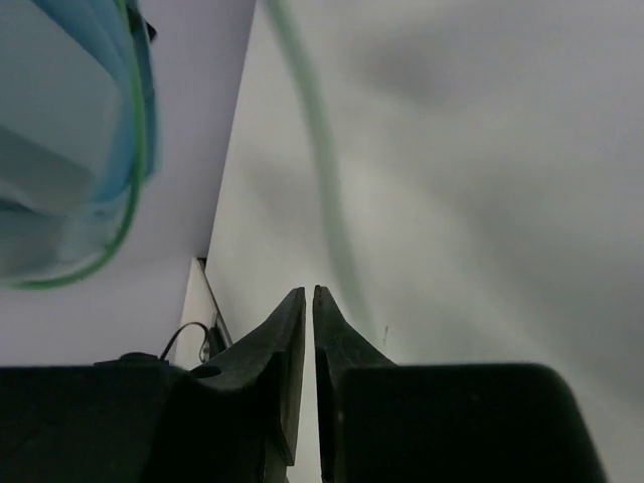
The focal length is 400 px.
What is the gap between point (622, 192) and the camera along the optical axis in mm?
137

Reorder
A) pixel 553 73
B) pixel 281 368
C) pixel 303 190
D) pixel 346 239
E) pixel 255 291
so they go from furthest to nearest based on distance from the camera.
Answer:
1. pixel 255 291
2. pixel 303 190
3. pixel 346 239
4. pixel 553 73
5. pixel 281 368

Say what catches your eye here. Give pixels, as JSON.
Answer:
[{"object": "cord", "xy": [322, 151]}]

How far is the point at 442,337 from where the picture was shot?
0.204m

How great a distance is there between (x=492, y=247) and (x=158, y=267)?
2.128ft

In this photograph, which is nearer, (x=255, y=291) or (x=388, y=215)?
(x=388, y=215)

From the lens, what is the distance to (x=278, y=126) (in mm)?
428

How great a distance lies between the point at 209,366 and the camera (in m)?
0.076

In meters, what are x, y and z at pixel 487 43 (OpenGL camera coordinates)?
(0.080, 0.098, -0.193)

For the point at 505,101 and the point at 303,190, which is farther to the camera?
the point at 303,190

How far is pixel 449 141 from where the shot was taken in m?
0.210

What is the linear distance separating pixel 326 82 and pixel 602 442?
30.4cm

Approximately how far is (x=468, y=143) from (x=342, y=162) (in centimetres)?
12.2

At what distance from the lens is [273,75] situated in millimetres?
453

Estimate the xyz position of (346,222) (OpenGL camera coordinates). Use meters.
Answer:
(0.017, 0.016, -0.293)

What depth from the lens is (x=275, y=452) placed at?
60 millimetres

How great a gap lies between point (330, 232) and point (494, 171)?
151 millimetres

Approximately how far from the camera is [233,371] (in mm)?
73
